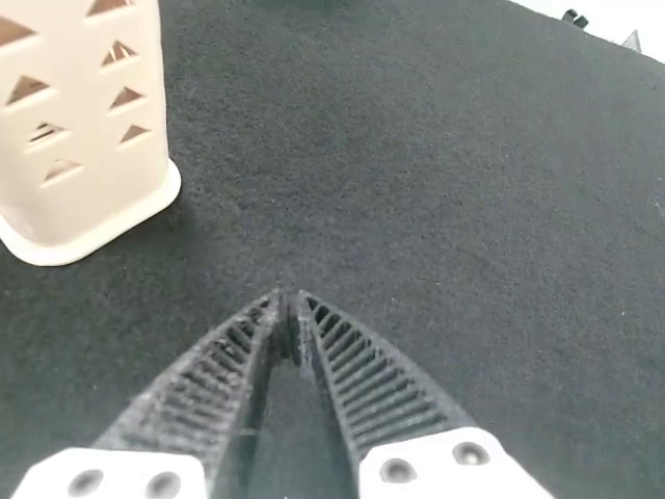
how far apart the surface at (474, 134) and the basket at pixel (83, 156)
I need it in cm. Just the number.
21.0
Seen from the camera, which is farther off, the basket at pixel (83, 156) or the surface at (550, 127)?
surface at (550, 127)
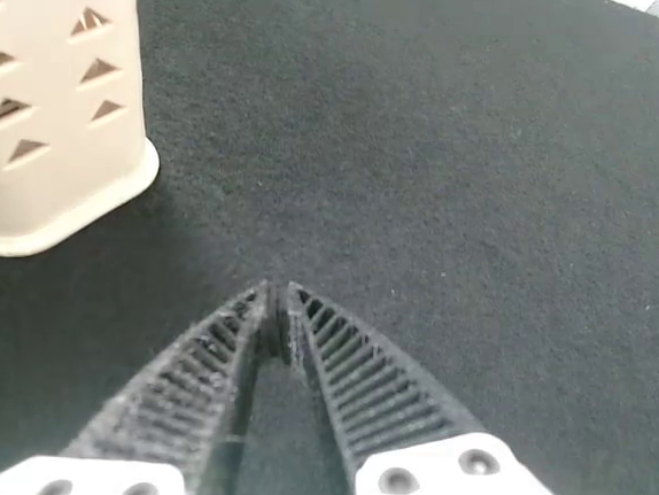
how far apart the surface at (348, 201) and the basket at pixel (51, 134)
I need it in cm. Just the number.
11.7
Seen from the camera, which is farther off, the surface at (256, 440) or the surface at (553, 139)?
surface at (553, 139)
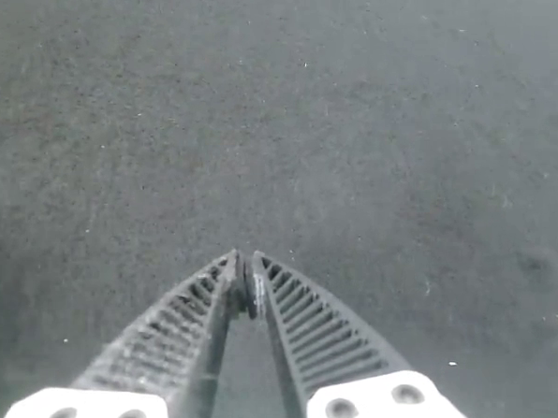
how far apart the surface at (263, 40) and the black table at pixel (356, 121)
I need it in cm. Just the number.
7.2
